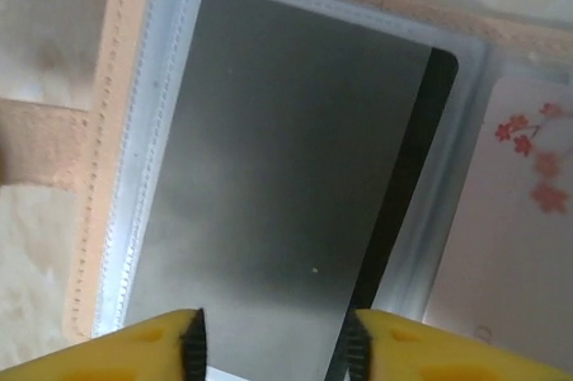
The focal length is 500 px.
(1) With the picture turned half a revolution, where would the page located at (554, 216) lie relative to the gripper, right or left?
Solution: left
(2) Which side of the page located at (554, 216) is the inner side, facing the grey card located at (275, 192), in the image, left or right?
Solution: left
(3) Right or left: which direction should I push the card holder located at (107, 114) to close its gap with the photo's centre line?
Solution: right
